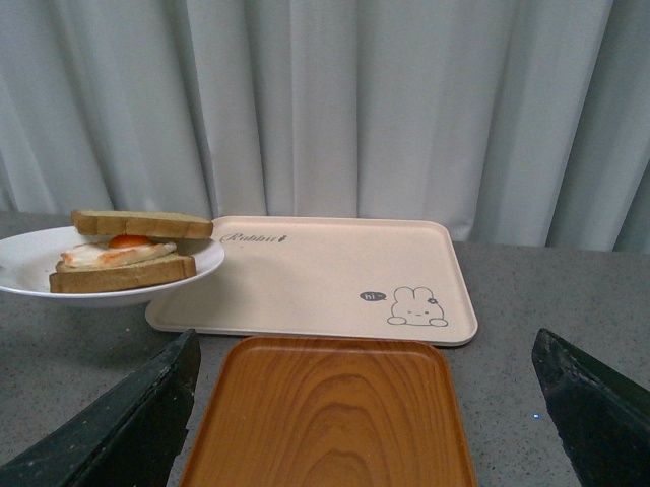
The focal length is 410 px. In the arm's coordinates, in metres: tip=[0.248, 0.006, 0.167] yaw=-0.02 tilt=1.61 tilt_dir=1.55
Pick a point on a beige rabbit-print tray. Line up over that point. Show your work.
Beige rabbit-print tray: pixel (325, 273)
Going straight down, the gripper lands: below the picture
Gap right in the picture ≈ -0.018 m
Gap up in the picture ≈ 0.390 m
Picture right, in the arm's axes = (cos(yaw), sin(yaw)) = (cos(-0.02), sin(-0.02)) = (1.000, -0.020)
Picture up, in the arm's axes = (-sin(yaw), cos(yaw)) = (0.020, 1.000)
Move = gap right × picture right + gap up × picture up = -0.018 × (1.000, -0.020) + 0.390 × (0.020, 1.000) = (-0.010, 0.390) m
Goal = tip + move = (0.248, 0.006) + (-0.010, 0.390) = (0.238, 0.396) m
Length of the move = √((-0.010)² + 0.390²) = 0.390 m
Lined up before moving (within 0.02 m)? 0.390 ≥ 0.02, so no
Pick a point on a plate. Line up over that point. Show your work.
Plate: pixel (29, 254)
Going straight down, the gripper lands: below the picture
Gap right in the picture ≈ -0.321 m
Gap up in the picture ≈ 0.285 m
Picture right, in the arm's axes = (cos(yaw), sin(yaw)) = (cos(-0.02), sin(-0.02)) = (1.000, -0.020)
Picture up, in the arm's axes = (-sin(yaw), cos(yaw)) = (0.020, 1.000)
Move = gap right × picture right + gap up × picture up = -0.321 × (1.000, -0.020) + 0.285 × (0.020, 1.000) = (-0.315, 0.291) m
Goal = tip + move = (0.248, 0.006) + (-0.315, 0.291) = (-0.067, 0.297) m
Length of the move = √((-0.315)² + 0.291²) = 0.429 m
Lined up before moving (within 0.02 m)? 0.429 ≥ 0.02, so no
